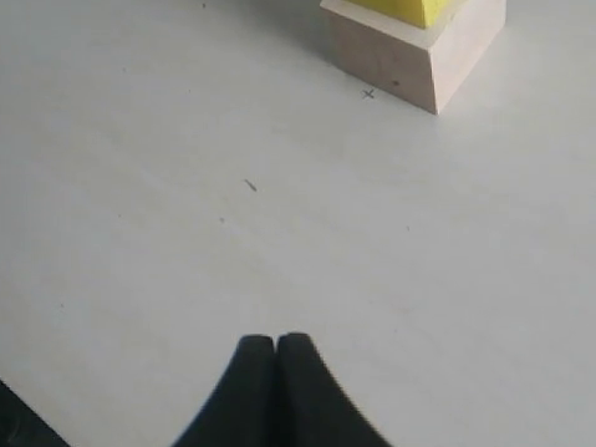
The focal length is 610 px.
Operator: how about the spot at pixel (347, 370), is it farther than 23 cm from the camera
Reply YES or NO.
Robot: YES
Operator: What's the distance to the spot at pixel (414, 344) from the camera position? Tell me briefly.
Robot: The distance between the lens and the spot at pixel (414, 344) is 0.378 m.
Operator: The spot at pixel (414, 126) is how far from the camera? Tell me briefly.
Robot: From the viewpoint of this photo, the spot at pixel (414, 126) is 0.423 m away.
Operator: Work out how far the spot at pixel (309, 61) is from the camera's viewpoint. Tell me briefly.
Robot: The depth of the spot at pixel (309, 61) is 0.462 m.
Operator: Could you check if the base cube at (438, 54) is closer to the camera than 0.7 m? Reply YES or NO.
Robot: YES
